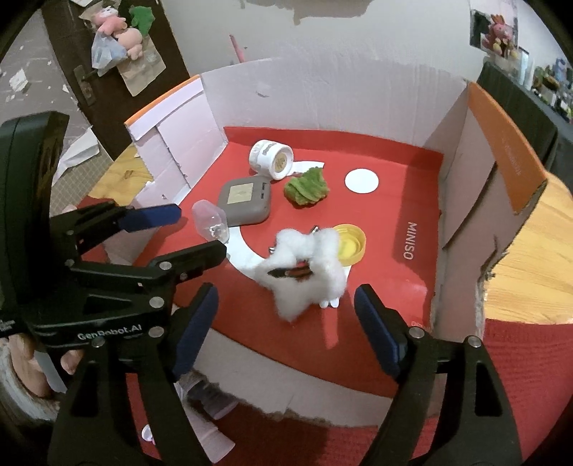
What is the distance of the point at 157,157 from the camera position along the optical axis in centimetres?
19.4

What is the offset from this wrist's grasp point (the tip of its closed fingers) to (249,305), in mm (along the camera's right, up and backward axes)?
(-26, -17, -18)

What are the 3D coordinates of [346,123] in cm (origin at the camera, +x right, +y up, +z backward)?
(5.9, 10.2, -19.2)

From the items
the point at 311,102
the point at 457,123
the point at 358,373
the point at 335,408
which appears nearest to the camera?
the point at 335,408

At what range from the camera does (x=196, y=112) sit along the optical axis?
0.217 m

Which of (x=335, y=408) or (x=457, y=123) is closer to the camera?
(x=335, y=408)

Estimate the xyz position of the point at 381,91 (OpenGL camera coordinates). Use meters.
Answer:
(0.083, 0.117, -0.149)

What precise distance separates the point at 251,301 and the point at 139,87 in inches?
57.46

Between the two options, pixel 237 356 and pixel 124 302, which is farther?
pixel 237 356

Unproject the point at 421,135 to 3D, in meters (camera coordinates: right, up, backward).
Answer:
(0.124, 0.085, -0.160)

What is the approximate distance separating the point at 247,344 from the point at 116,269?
0.303ft

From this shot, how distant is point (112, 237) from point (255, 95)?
20.5 centimetres

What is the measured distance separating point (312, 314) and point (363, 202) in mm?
104

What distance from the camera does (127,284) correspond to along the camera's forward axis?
86mm

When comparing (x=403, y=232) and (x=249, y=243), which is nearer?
(x=403, y=232)

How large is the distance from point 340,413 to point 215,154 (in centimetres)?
28.8

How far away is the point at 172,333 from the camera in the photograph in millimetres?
67

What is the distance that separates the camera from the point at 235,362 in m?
0.104

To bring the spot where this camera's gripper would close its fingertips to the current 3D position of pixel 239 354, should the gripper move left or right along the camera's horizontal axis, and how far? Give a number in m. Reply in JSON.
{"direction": "left", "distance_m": 0.028}

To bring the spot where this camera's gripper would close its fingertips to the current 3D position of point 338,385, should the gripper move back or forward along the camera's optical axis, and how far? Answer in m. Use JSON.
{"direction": "back", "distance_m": 0.029}

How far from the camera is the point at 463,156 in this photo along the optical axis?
0.129m

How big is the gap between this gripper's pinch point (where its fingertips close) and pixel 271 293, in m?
0.025

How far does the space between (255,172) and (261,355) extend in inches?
7.00

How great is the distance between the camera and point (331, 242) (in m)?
0.138

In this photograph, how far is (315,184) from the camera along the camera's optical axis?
0.582 feet

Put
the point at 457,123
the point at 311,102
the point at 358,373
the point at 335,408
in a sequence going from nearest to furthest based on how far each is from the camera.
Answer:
1. the point at 335,408
2. the point at 358,373
3. the point at 457,123
4. the point at 311,102

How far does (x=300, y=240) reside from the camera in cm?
15.2
